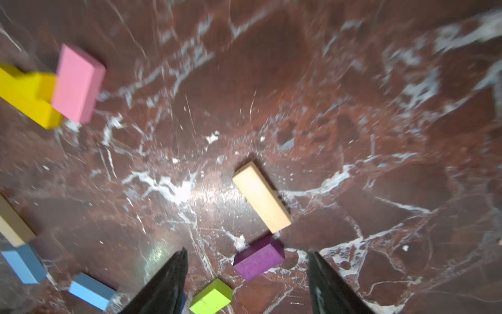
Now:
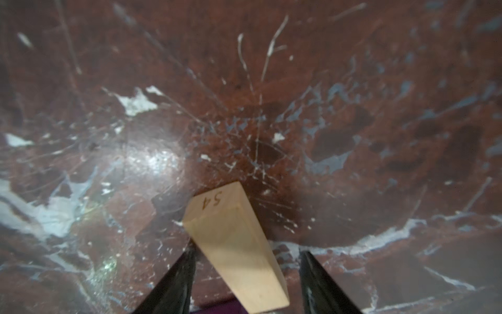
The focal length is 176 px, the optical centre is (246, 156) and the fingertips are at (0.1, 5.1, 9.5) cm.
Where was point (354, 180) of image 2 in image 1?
[302, 150]
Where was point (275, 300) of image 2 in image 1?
[283, 221]
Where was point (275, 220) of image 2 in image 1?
[273, 177]
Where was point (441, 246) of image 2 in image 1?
[375, 179]
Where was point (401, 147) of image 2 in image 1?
[316, 130]
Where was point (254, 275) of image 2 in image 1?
[268, 205]
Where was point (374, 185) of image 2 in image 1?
[313, 150]
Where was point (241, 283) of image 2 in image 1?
[262, 209]
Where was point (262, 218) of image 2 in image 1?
[267, 177]
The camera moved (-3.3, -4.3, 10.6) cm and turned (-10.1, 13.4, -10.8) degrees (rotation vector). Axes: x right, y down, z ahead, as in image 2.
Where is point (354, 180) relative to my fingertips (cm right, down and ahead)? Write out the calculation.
Match in image 1: (302, 150)
Lens distortion: small
Without the rotation = (302, 150) rotated by (10.1, -13.4, 10.8) degrees = (263, 126)
Shift in x = 263 − 354 = -91 px
Pixels from centre = 263 − 246 = 17 px
Depth = (focal length × move right − pixels from centre × move ahead) ÷ shift = (176 × (-3.3) − 17 × 10.6) ÷ (-91) = (-580.8 − 180.2) ÷ (-91) = -761 ÷ (-91) = 8.4 cm
Right of the camera = (x − centre x) × depth ÷ focal length = (354 − 246) × 8.4 ÷ 176 = 5.2 cm
Down from the camera = (y − centre y) × depth ÷ focal length = (180 − 156) × 8.4 ÷ 176 = 1.1 cm
From the fingertips = (right, down, depth) − fingertips = (5.2, 1.1, 8.4) − (0.1, 5.1, 9.5) = (5.1, -4.0, -1.1) cm
Between the fingers? no
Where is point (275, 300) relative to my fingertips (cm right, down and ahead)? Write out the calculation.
Match in image 1: (283, 221)
Lens distortion: small
Without the rotation = (283, 221) rotated by (10.1, -13.4, 10.8) degrees = (232, 189)
Shift in y = 189 − 300 = -111 px
Pixels from centre = 189 − 156 = 33 px
Depth = (focal length × move down − pixels from centre × move ahead) ÷ shift = (176 × (-4.3) − 33 × 10.6) ÷ (-111) = (-756.8 − 349.8) ÷ (-111) = -1106.6 ÷ (-111) = 10.0 cm
Right of the camera ≈ 1.7 cm
Down from the camera ≈ 7.6 cm
From the fingertips = (right, down, depth) − fingertips = (1.7, 7.6, 10.0) − (0.1, 5.1, 9.5) = (1.6, 2.5, 0.5) cm
Between the fingers? no
